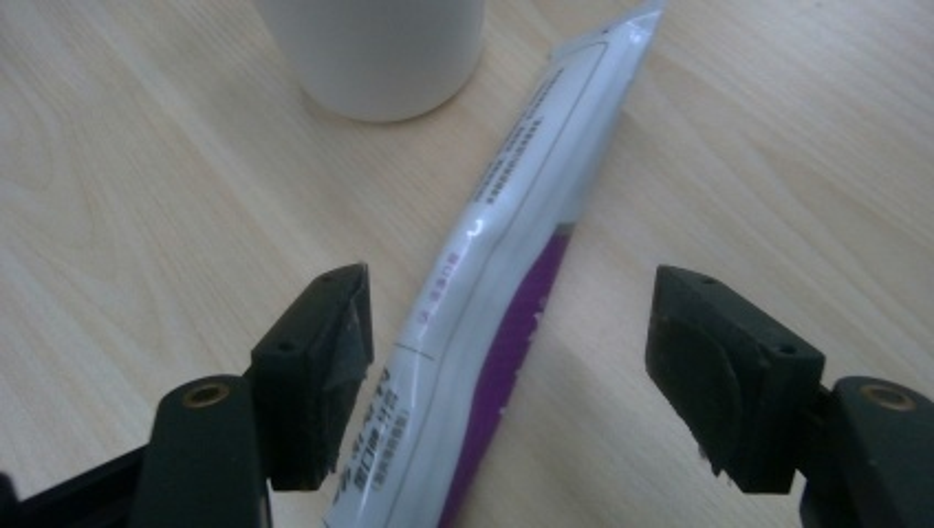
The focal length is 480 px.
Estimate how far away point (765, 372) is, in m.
0.067
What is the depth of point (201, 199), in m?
0.165
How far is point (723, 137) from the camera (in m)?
0.168
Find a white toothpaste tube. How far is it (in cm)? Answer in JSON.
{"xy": [465, 339], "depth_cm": 12.1}
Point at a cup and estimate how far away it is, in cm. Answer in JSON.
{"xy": [379, 53], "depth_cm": 13.7}
